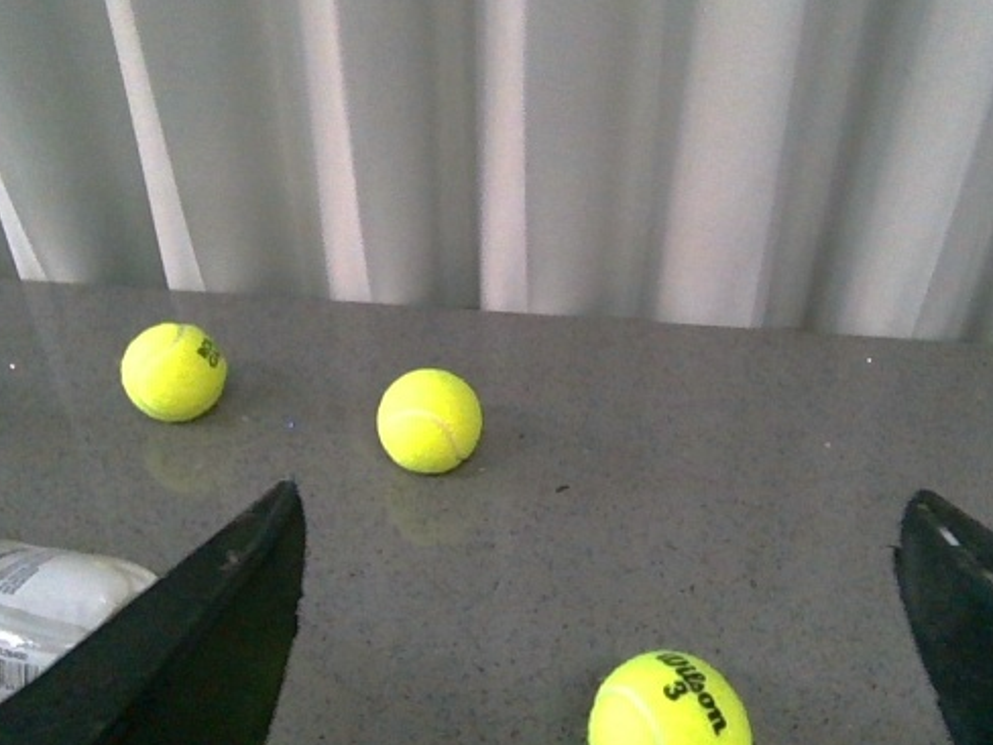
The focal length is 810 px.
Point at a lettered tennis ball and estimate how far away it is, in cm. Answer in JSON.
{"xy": [668, 723], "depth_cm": 31.0}
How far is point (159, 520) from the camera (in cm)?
49.3
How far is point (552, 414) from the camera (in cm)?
59.4
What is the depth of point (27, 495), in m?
0.509
